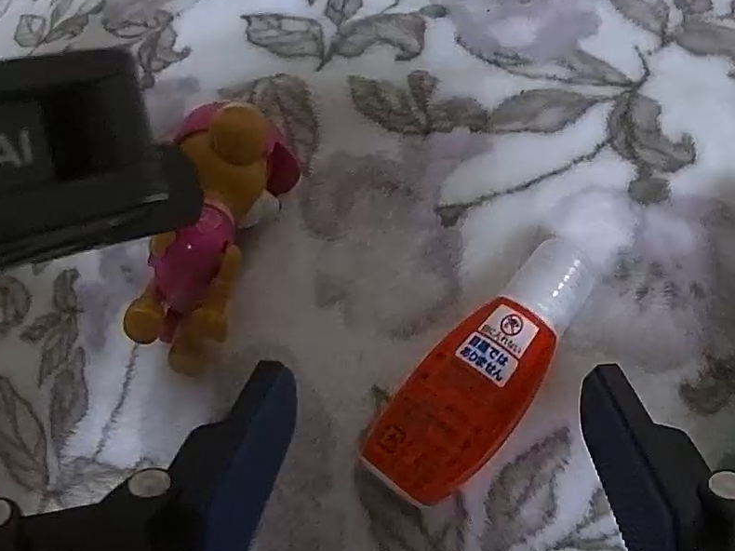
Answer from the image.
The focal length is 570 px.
Work out how far the orange bottle is from the camera's viewpoint. Report lengths in millimeters. Answer: The camera is 126 millimeters from the orange bottle.
how wide the orange bottle is? Report lengths in millimeters. Answer: Maybe 26 millimeters.
